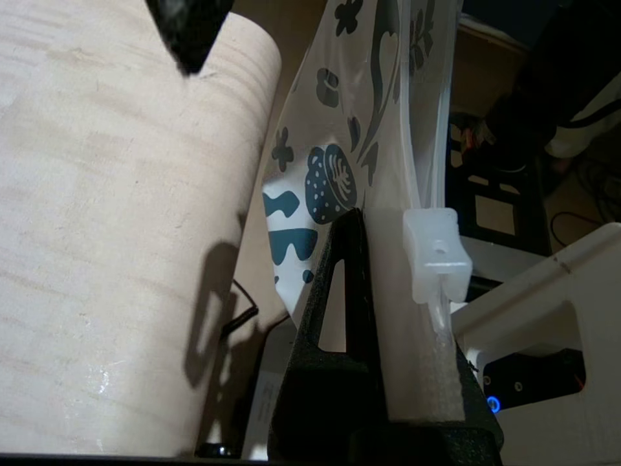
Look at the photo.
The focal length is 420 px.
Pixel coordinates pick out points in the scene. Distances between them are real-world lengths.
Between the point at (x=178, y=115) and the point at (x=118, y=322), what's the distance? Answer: Estimated: 12.8 cm.
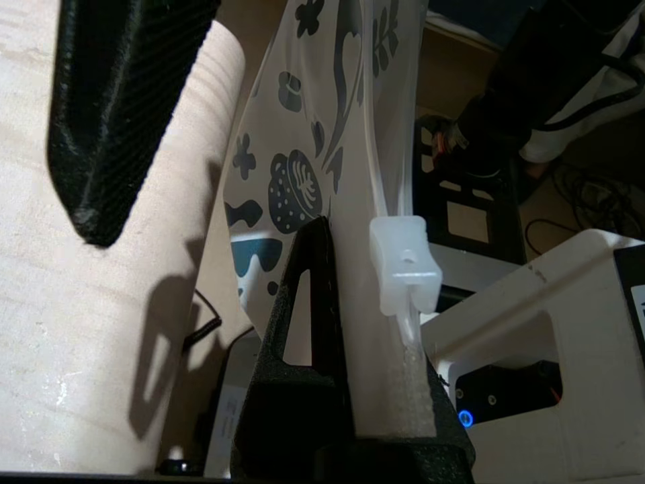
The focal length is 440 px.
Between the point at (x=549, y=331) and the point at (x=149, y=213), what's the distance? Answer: Estimated: 27.4 cm.
